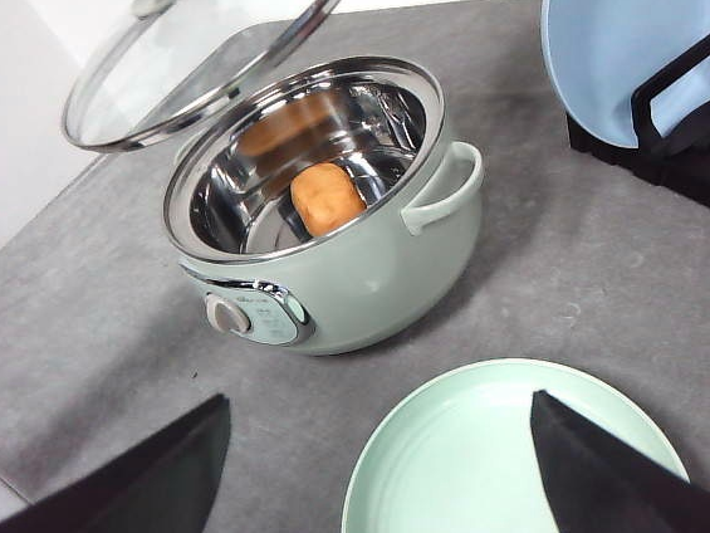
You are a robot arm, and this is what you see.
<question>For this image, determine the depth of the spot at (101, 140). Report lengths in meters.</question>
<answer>0.398 meters</answer>
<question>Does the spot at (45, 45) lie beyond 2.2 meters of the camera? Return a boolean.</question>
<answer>false</answer>
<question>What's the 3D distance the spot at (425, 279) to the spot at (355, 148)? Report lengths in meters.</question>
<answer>0.184 meters</answer>
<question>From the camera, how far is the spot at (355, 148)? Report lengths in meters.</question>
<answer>0.539 meters</answer>
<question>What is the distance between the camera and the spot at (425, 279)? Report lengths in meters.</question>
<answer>0.411 meters</answer>
